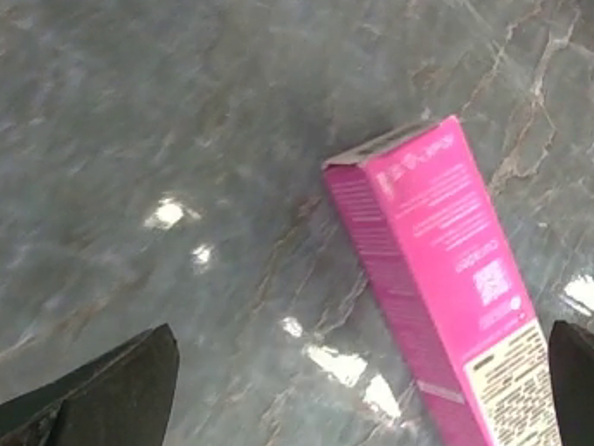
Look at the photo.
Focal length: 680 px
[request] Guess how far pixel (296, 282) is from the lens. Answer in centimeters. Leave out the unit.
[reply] 22.8
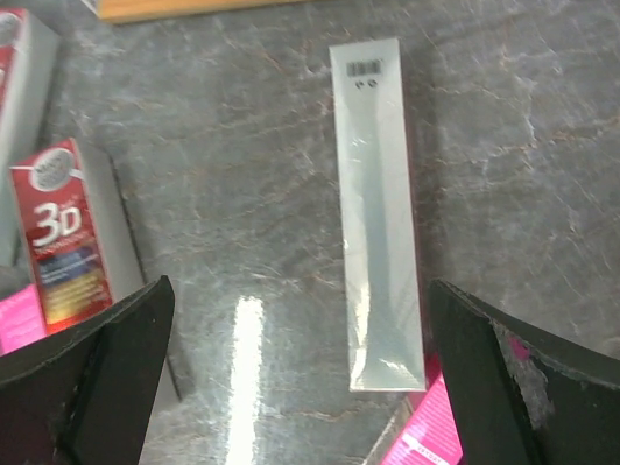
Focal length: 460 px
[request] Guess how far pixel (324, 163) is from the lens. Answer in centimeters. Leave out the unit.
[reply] 31.6
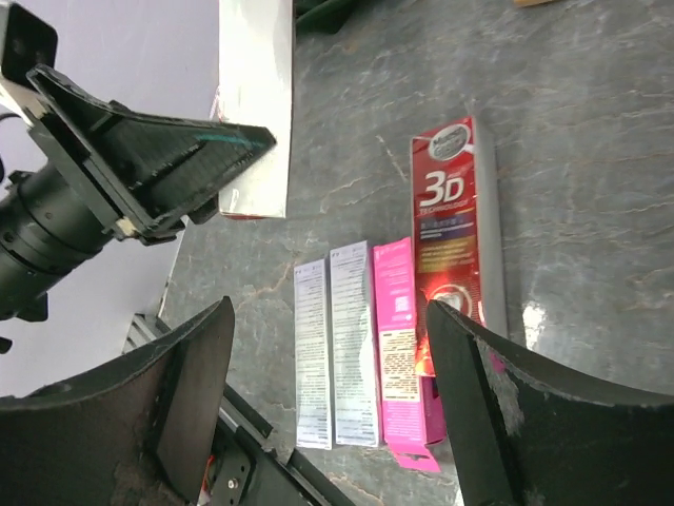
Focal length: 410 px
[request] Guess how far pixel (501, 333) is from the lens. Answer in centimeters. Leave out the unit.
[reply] 29.3
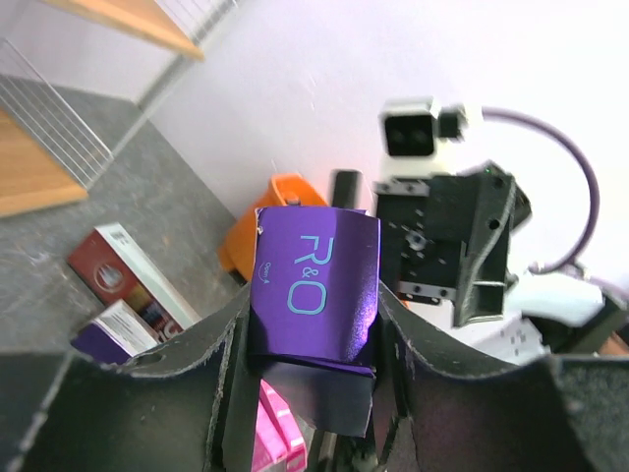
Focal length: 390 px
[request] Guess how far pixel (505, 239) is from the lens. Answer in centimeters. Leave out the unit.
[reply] 26.3
